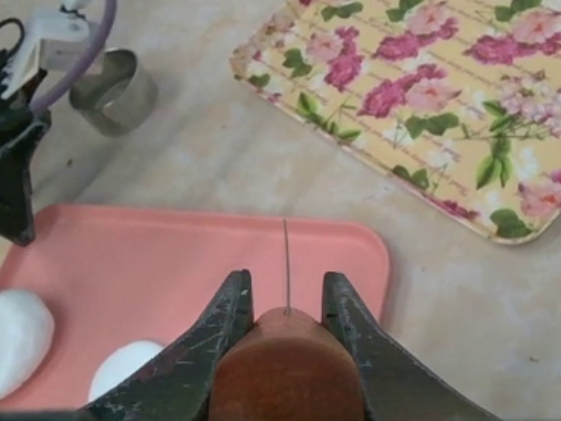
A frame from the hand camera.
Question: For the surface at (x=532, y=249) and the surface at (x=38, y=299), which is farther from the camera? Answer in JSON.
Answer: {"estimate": "surface at (x=38, y=299)"}

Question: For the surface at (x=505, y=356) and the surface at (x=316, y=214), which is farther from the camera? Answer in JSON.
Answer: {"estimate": "surface at (x=316, y=214)"}

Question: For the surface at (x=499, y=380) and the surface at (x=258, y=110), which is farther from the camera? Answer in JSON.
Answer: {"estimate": "surface at (x=258, y=110)"}

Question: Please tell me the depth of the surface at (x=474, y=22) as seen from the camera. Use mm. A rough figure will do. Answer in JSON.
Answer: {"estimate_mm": 481}

